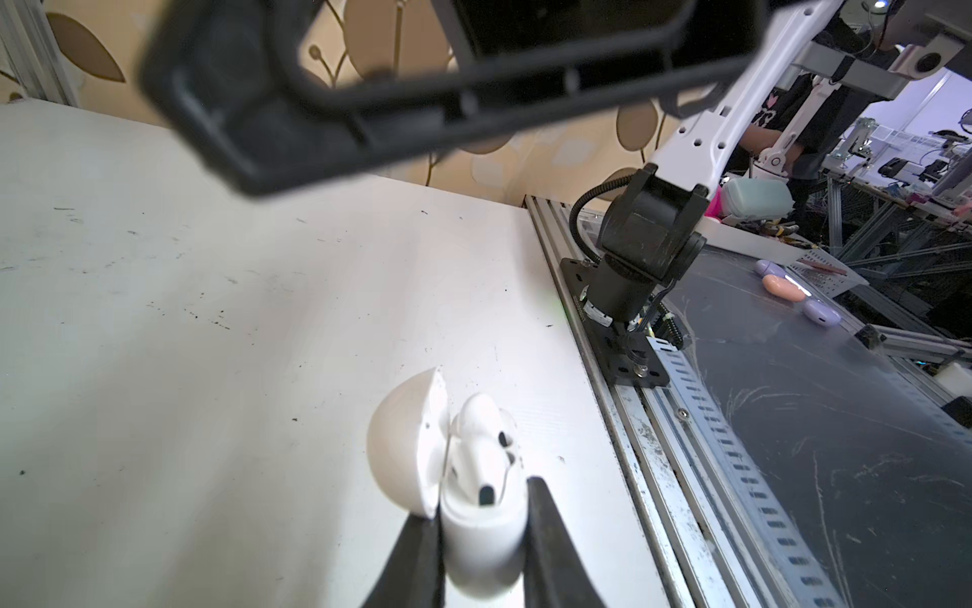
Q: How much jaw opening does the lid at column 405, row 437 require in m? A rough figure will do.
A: 0.02 metres
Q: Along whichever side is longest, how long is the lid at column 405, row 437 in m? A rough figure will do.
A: 0.03 metres
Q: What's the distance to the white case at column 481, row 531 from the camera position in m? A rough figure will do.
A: 0.07 metres
